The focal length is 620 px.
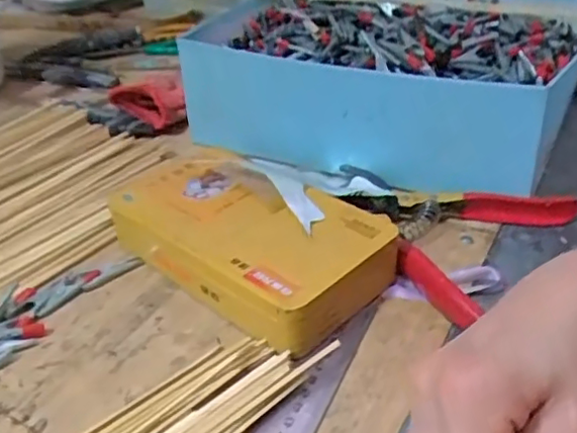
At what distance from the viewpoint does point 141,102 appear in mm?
605

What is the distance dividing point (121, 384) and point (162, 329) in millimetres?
45

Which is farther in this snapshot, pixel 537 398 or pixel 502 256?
pixel 502 256

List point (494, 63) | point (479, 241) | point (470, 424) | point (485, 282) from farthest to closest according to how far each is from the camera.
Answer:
point (494, 63), point (479, 241), point (485, 282), point (470, 424)

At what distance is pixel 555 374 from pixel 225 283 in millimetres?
197

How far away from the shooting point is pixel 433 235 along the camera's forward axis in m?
0.443

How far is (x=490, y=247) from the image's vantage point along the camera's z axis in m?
0.436

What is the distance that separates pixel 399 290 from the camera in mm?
398

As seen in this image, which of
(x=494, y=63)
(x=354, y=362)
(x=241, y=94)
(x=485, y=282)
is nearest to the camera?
(x=354, y=362)

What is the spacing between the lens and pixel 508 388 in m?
0.211

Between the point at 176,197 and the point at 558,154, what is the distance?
0.307m

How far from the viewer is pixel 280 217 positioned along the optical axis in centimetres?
40.9

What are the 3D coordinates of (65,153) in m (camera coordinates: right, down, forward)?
(-0.197, -0.056, 0.552)

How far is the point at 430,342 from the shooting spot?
14.29 inches

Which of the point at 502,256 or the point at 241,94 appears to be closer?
the point at 502,256

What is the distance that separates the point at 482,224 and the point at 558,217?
53mm

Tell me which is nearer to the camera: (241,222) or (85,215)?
(241,222)

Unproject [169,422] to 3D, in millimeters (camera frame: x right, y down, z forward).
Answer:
(-59, 102, 311)

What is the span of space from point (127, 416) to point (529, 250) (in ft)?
0.922

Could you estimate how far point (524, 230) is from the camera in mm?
449

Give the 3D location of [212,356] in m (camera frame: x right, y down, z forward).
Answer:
(-0.043, 0.080, 0.357)

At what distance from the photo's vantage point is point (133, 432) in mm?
309

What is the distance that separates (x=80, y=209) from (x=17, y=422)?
7.79 inches
